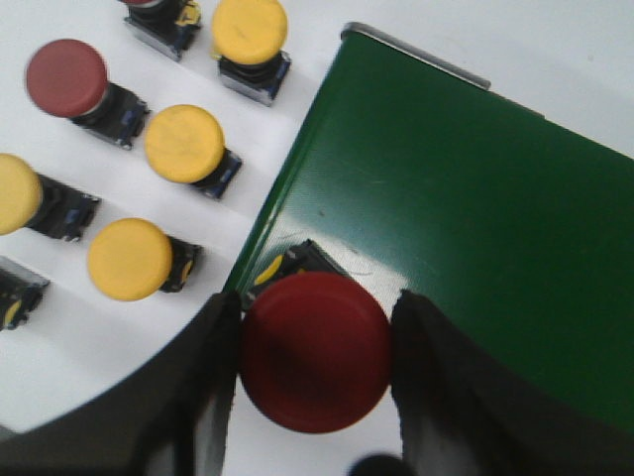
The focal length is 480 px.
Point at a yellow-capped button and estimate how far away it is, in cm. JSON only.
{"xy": [131, 252], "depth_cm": 22.6}
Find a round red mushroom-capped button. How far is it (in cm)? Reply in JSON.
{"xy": [66, 73], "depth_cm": 23.3}
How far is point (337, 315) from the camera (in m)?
0.12
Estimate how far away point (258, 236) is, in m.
0.24
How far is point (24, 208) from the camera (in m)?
0.23
